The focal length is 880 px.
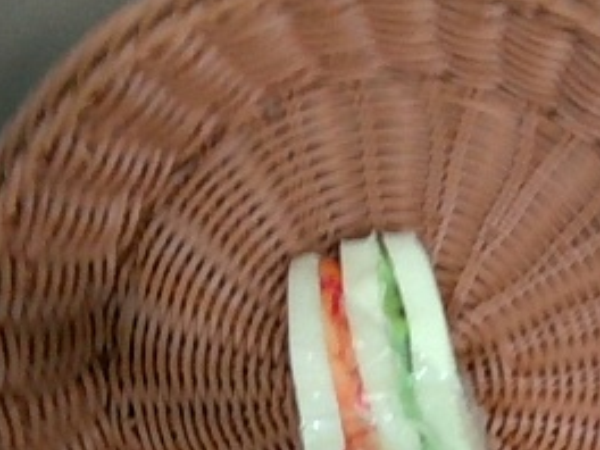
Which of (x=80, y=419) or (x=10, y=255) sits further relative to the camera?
(x=80, y=419)

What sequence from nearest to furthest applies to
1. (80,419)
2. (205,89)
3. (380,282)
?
1. (380,282)
2. (205,89)
3. (80,419)

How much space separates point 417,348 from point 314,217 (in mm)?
72

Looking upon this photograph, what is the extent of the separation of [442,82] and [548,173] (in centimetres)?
4.8

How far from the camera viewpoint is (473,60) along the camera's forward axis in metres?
0.297

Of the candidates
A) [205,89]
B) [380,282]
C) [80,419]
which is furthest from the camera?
[80,419]

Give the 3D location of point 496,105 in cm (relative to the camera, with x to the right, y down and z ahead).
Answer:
(6.8, -4.1, 30.7)

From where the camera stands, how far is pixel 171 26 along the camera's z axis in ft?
0.917

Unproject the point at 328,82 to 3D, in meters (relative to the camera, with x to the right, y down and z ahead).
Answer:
(0.011, -0.048, 0.314)

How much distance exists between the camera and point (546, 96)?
29.7 cm

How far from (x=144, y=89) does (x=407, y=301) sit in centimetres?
10.6

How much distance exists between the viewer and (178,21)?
0.280 m

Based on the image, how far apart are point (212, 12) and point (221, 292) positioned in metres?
0.098

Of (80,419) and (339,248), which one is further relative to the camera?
(80,419)

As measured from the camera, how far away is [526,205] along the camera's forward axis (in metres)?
0.305

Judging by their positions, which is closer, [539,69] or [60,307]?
[539,69]

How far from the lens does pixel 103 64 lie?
0.282m

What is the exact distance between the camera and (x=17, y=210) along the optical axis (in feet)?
0.979

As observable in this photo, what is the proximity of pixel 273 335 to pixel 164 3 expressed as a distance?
11.7cm

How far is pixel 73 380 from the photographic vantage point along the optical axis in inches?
12.91

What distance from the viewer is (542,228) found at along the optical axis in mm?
305

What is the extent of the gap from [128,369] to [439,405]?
13.2 centimetres

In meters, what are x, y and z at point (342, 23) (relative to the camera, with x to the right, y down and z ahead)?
(0.014, -0.063, 0.293)
